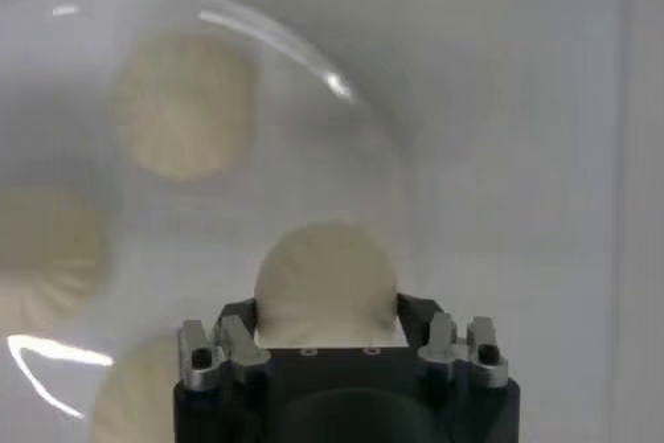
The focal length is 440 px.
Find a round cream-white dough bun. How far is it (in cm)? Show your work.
Pixel: (20, 255)
Endpoints: (12, 190), (26, 332)
Apparent size = √((26 - 12)² + (332 - 190)²) = 143 px
Actual size ≈ 7.9 cm
Distance from the camera = focal length · actual size / apparent size = 440 · 7.9 / 143 = 24.3 cm
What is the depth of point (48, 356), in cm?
24.9
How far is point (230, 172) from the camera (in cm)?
27.4
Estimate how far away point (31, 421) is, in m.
0.247
